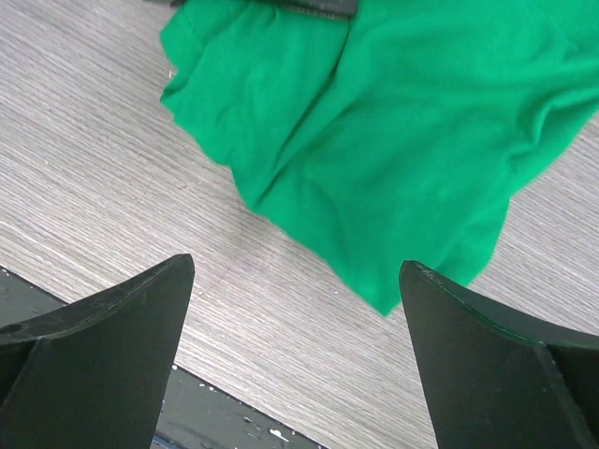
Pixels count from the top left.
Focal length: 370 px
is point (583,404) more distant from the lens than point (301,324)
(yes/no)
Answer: no
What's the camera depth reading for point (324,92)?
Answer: It's roughly 22.6 cm from the lens.
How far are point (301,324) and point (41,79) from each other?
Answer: Just about 23.2 cm.
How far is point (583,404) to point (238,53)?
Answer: Best guess: 22.4 cm.
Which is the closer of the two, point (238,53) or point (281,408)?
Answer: Closer: point (238,53)
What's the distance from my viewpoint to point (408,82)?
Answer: Looks like 22.1 cm.
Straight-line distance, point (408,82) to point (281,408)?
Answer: Looks like 23.8 cm.
